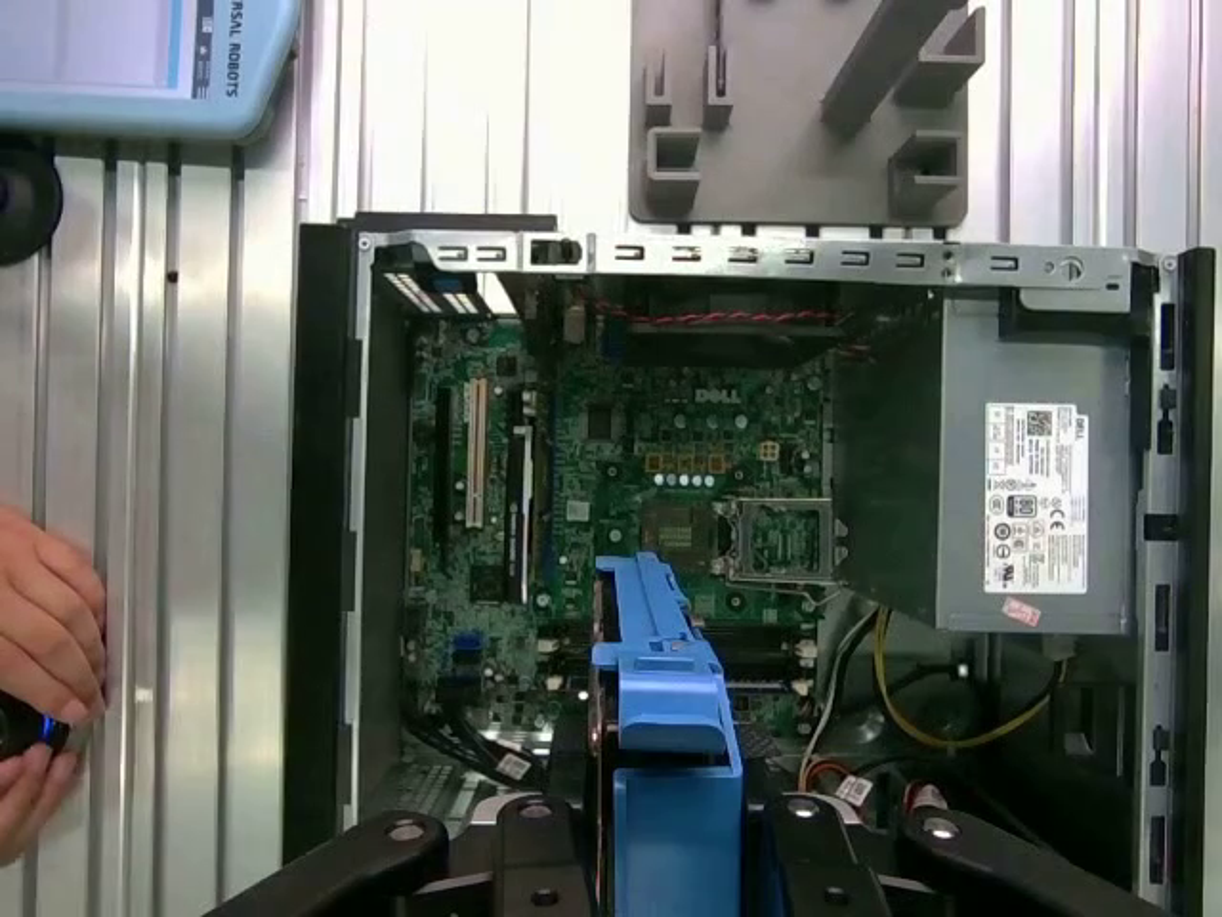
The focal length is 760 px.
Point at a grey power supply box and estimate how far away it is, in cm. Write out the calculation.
Location: (1012, 478)
Edges: (982, 629), (990, 298)
Size in pixels = √((990 − 982)² + (629 − 298)²) = 331 px
Actual size ≈ 13.5 cm
Depth = focal length × actual size / size in pixels = 760 × 13.5 / 331 = 31.0 cm
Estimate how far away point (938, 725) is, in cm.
45.5
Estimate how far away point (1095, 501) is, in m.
0.31
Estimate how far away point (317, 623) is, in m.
0.29
